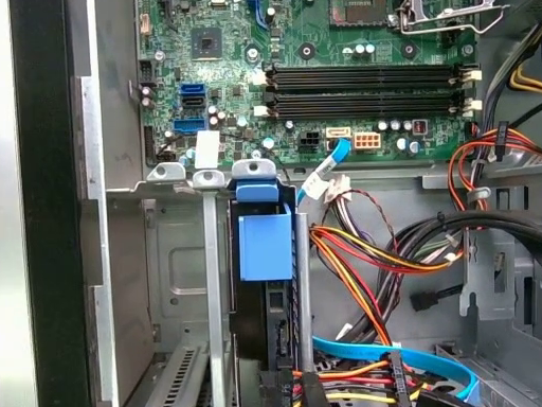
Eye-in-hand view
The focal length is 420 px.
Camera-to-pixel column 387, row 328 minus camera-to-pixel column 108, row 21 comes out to 75 mm.
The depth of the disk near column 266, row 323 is 171 mm.
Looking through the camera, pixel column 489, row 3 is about 290 mm away.
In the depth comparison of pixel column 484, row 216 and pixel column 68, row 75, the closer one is pixel column 68, row 75.
